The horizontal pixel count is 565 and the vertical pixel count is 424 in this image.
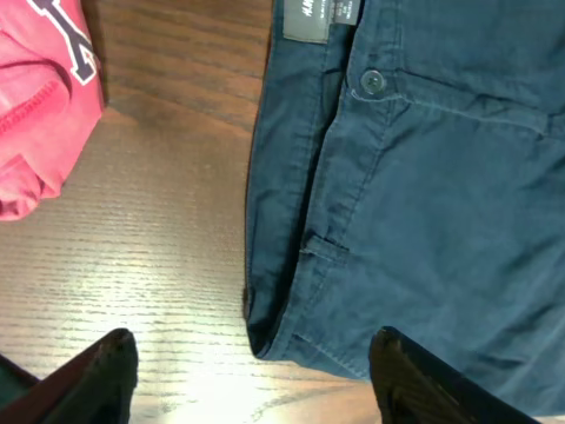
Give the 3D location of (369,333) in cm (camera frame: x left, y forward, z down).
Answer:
(-6.3, 28.7, 9.0)

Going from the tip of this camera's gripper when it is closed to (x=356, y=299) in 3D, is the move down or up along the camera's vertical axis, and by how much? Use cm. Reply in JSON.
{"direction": "down", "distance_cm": 2.9}

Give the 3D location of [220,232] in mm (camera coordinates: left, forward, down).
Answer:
(42, 252, 14)

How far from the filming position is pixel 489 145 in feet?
0.940

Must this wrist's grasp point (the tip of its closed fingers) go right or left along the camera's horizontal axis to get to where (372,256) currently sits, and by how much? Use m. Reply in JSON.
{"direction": "right", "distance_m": 0.070}

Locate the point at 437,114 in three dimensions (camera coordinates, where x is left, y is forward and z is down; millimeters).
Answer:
(-105, 268, -66)

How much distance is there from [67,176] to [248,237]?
11.8cm

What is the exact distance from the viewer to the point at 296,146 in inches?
10.07

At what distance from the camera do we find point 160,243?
24.1cm

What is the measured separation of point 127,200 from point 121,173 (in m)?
0.017

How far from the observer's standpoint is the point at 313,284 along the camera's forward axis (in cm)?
26.2

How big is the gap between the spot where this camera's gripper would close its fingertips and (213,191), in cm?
16.4

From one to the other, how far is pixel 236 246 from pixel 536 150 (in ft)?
0.779

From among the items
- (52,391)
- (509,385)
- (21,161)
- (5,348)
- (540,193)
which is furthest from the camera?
(509,385)

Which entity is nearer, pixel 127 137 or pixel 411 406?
pixel 411 406

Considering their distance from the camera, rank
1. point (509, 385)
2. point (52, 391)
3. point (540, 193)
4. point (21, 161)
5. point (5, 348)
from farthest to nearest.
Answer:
point (509, 385), point (540, 193), point (5, 348), point (21, 161), point (52, 391)

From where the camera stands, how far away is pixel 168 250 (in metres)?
0.243

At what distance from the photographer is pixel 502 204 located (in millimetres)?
300

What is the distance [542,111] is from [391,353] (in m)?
0.289

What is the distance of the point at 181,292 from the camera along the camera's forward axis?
250mm

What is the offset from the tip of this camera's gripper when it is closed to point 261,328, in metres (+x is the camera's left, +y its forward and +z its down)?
(0.007, 0.170, 0.047)

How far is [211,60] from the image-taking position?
0.771 ft

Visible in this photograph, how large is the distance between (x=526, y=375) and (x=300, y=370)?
20.7 centimetres

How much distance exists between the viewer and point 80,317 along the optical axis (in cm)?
23.2

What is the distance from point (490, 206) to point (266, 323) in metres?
0.188

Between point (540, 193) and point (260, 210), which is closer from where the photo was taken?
point (260, 210)

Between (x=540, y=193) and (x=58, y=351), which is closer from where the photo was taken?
(x=58, y=351)
